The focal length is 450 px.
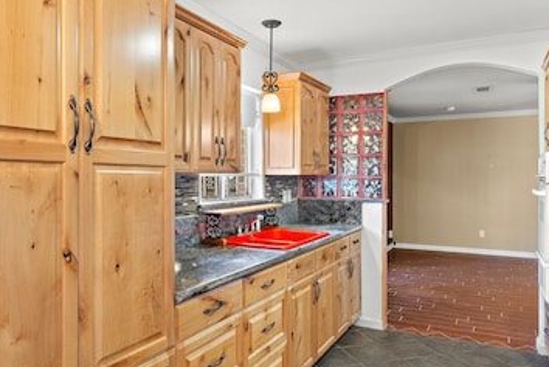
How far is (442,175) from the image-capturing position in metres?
8.70

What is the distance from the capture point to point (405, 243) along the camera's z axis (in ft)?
29.6

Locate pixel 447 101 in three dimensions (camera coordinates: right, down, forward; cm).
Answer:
(265, -128, 723)

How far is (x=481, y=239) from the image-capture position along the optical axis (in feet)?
27.9

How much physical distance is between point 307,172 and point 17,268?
124 inches

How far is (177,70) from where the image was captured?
2254 mm

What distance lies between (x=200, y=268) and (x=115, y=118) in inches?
42.1

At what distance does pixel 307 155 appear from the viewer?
409cm

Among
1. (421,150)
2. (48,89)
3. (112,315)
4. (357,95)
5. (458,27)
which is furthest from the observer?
(421,150)

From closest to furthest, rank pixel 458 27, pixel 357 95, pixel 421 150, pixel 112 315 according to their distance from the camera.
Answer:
pixel 112 315, pixel 458 27, pixel 357 95, pixel 421 150

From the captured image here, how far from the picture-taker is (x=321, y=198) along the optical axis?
15.0 feet

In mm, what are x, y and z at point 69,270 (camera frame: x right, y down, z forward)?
(-599, 252, 1257)

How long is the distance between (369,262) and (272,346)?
1974 mm

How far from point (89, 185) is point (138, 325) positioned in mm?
541

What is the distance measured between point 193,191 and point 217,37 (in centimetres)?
104

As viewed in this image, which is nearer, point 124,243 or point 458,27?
point 124,243

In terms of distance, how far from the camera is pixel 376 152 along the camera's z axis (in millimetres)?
4435

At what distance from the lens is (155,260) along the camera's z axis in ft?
5.31

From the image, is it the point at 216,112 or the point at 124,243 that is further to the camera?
the point at 216,112

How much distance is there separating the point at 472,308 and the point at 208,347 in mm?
3927

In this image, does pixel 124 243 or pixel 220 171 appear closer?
pixel 124 243

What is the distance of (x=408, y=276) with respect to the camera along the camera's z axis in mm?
6516

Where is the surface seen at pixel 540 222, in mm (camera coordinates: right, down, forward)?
(2073, 305, 3725)
